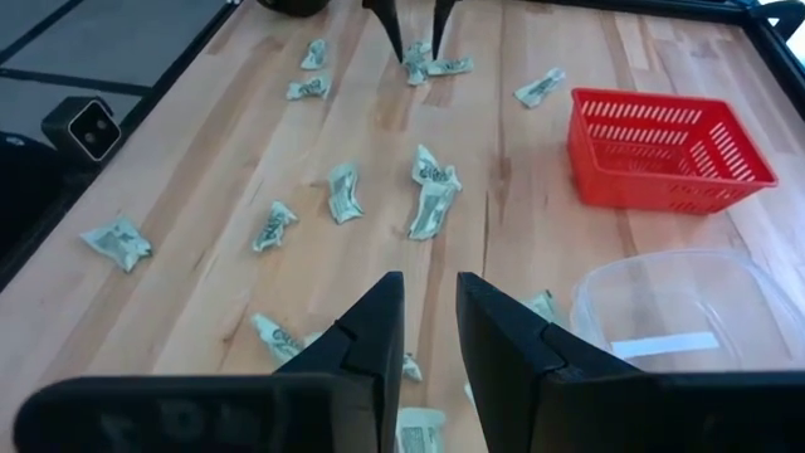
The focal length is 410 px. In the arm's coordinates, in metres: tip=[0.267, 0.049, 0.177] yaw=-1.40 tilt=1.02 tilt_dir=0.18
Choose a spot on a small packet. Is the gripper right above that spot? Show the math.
Small packet: at (116, 239)
Spot straight below the gripper: (420, 436)
Offset right in the image ≈ -0.246 m
Offset up in the image ≈ 0.141 m
Image right, in the arm's axes = (cos(yaw), sin(yaw)) = (cos(-1.40), sin(-1.40)) = (0.170, -0.985)
Image up, in the arm's axes = (-sin(yaw), cos(yaw)) = (0.985, 0.170)
Move = offset right × image right + offset up × image up = -0.246 × (0.170, -0.985) + 0.141 × (0.985, 0.170) = (0.097, 0.266) m
Target = tip + move = (0.267, 0.049) + (0.097, 0.266) = (0.364, 0.315) m
Length of the move = √(0.097² + 0.266²) = 0.283 m
Lined up (within 0.02 m)? 0.283 ≥ 0.02, so no
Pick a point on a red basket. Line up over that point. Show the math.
Red basket: at (667, 156)
Spot straight below the gripper: (420, 436)
Offset right in the image ≈ 0.262 m
Offset up in the image ≈ 0.263 m
Image right, in the arm's axes = (cos(yaw), sin(yaw)) = (cos(-1.40), sin(-1.40)) = (0.170, -0.985)
Image up, in the arm's axes = (-sin(yaw), cos(yaw)) = (0.985, 0.170)
Move = offset right × image right + offset up × image up = 0.262 × (0.170, -0.985) + 0.263 × (0.985, 0.170) = (0.304, -0.213) m
Target = tip + move = (0.267, 0.049) + (0.304, -0.213) = (0.571, -0.164) m
Length of the move = √(0.304² + (-0.213)²) = 0.371 m
Lined up to begin with (within 0.02 m)? 0.371 ≥ 0.02, so no
